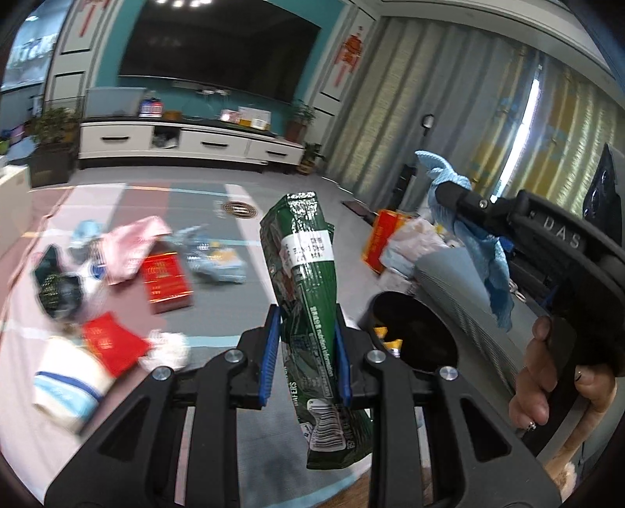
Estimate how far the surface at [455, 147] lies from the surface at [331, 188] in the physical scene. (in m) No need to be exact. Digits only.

1.4

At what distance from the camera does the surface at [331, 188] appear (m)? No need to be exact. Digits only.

2.6

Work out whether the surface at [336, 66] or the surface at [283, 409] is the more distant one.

surface at [336, 66]

